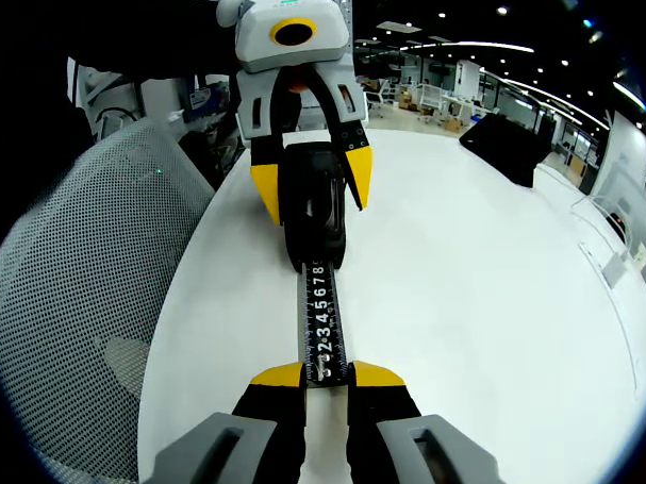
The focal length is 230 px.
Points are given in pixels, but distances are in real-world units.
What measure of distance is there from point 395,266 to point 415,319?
5.0 cm

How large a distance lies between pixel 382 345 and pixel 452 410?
6.7 centimetres

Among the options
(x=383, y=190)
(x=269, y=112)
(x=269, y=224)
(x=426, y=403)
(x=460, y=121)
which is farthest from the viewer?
(x=460, y=121)

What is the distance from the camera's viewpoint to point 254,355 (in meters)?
0.13

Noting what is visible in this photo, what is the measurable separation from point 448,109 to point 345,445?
4.05 m

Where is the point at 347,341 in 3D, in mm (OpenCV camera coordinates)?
(15, 64, 134)

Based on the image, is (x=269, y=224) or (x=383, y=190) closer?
(x=269, y=224)

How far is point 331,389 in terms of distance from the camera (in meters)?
0.11

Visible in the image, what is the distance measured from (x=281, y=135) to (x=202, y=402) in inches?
7.80

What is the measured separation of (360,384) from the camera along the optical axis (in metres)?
0.08

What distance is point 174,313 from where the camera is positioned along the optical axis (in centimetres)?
14.7

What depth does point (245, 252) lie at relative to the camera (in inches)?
7.65

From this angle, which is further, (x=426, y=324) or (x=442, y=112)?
(x=442, y=112)

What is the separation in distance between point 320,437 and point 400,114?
401.2 centimetres

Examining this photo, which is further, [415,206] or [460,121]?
[460,121]

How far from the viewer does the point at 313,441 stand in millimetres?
87

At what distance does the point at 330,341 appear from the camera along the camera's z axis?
0.402ft

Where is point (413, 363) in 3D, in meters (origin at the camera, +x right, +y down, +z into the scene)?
(0.057, 0.076, 0.120)

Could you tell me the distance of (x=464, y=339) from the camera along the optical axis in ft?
0.41

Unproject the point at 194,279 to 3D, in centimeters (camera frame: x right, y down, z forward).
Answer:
(-11.3, 3.1, 17.3)

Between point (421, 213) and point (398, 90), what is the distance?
4.23m

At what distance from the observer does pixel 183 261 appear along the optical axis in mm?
189

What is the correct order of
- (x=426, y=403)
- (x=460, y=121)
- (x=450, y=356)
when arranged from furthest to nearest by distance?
(x=460, y=121), (x=450, y=356), (x=426, y=403)
